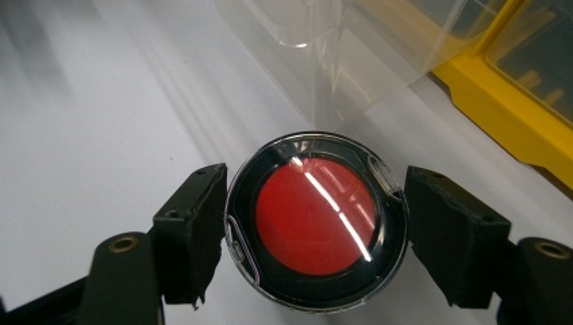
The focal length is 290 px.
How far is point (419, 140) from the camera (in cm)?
17.1
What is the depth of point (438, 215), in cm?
7.7
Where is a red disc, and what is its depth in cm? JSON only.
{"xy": [315, 217], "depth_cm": 8.6}
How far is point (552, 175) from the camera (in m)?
0.159
